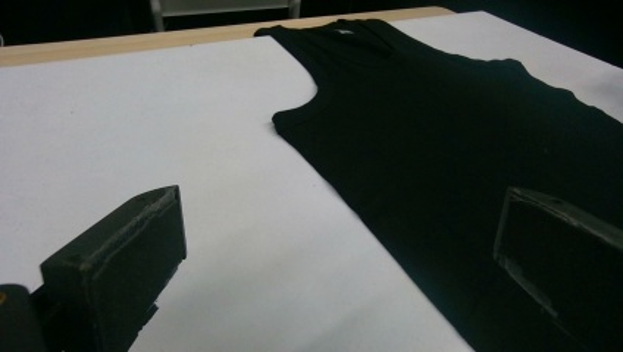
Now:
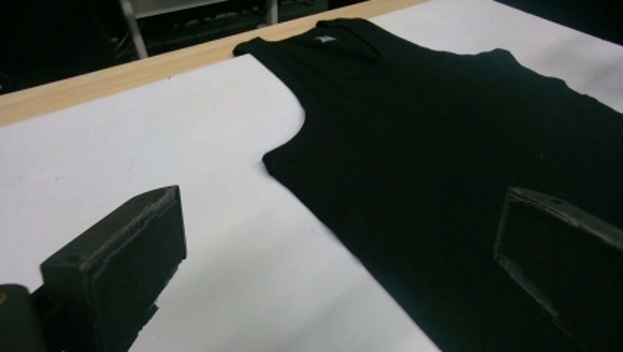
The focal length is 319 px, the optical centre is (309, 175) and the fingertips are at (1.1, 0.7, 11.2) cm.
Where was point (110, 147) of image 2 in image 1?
[127, 93]
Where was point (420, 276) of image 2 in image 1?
[418, 238]
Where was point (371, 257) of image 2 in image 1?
[369, 213]
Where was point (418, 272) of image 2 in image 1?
[416, 233]
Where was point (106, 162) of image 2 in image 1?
[121, 105]
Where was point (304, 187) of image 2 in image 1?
[311, 148]
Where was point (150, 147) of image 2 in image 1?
[166, 98]
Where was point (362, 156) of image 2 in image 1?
[369, 129]
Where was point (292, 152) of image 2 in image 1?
[302, 117]
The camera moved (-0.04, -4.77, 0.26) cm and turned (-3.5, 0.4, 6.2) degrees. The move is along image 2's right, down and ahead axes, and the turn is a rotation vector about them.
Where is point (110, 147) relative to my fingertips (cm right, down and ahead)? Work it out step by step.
In image 1: (127, 93)
Lens distortion: small
Without the rotation = (127, 93) rotated by (3.5, -0.4, -6.2) degrees = (112, 92)
Disparity in y = 92 - 147 = -55 px
Pixels from centre = 92 - 175 = -83 px
Depth = (focal length * move down - pixels from centre * move ahead) / disparity = (319 * (-4.77) - (-83) * 0.26) / (-55) = (-1521.63 - (-21.58)) / (-55) = -1500.05 / (-55) = 27.3 cm
Right of the camera ≈ -17.2 cm
Down from the camera ≈ -2.4 cm
Offset = (right, down, depth) - fingertips = (-17.2, -2.4, 27.3) - (1.1, 0.7, 11.2) = (-18.3, -3.1, 16.1) cm
Would closing now pinch that exact spot? no
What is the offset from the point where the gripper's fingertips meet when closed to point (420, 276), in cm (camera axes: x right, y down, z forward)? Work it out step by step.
In image 1: (418, 238)
Lens distortion: small
Without the rotation = (418, 238) rotated by (3.5, -0.4, -6.2) degrees = (420, 206)
Disparity in y = 206 - 276 = -70 px
Pixels from centre = 206 - 175 = 31 px
Depth = (focal length * move down - pixels from centre * move ahead) / disparity = (319 * (-4.77) - 31 * 0.26) / (-70) = (-1521.63 - 8.06) / (-70) = -1529.69 / (-70) = 21.9 cm
Right of the camera = (x - centre x) * depth / focal length = (420 - 309) * 21.9 / 319 = 7.6 cm
Down from the camera = (y - centre y) * depth / focal length = (276 - 175) * 21.9 / 319 = 6.9 cm
Offset = (right, down, depth) - fingertips = (7.6, 6.9, 21.9) - (1.1, 0.7, 11.2) = (6.5, 6.2, 10.7) cm
Would closing now pinch that exact spot? no
